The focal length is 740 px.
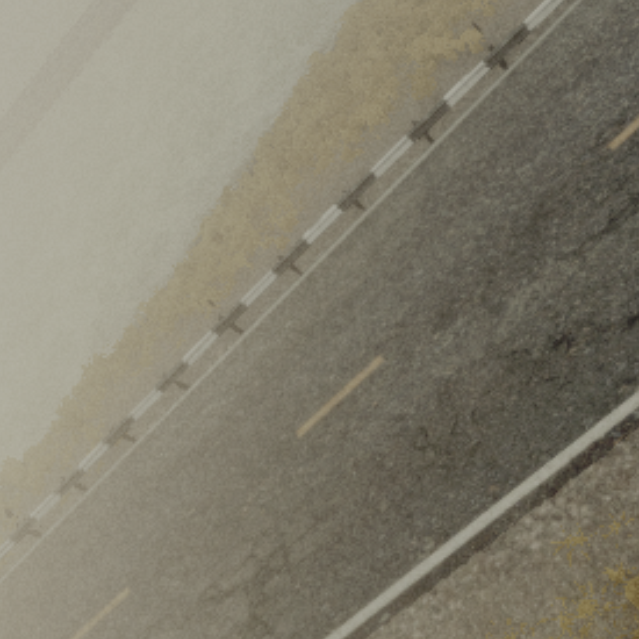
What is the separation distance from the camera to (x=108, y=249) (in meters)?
26.8

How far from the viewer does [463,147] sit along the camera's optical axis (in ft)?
52.4

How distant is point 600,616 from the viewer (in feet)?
34.7

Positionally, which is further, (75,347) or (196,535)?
(75,347)

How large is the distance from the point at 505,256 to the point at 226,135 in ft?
44.0

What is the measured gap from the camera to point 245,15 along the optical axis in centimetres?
2849

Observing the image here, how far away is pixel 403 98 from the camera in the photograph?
1846 cm

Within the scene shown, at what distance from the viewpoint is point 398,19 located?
65.6 feet

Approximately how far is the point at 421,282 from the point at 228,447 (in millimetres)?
5279

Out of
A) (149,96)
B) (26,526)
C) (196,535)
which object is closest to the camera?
(196,535)

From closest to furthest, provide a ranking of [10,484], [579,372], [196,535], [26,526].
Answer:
[579,372] → [196,535] → [26,526] → [10,484]

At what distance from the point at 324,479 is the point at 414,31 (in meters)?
11.6

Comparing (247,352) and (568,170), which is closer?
(568,170)

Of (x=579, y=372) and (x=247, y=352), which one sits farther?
(x=247, y=352)

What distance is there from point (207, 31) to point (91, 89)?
11.0 meters

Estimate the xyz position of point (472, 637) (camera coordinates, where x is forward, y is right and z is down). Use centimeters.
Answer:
(1137, 198, 444)

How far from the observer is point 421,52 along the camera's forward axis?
18.1m

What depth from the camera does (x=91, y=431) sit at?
1989 cm

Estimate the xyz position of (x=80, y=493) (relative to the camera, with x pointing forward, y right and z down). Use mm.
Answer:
(19202, -6464, 4666)

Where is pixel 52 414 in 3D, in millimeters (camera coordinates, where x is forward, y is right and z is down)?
(23174, -8787, 3127)

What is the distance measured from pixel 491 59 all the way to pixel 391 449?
8213 mm

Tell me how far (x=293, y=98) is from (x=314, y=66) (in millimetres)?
1192

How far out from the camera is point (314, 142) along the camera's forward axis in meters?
19.9
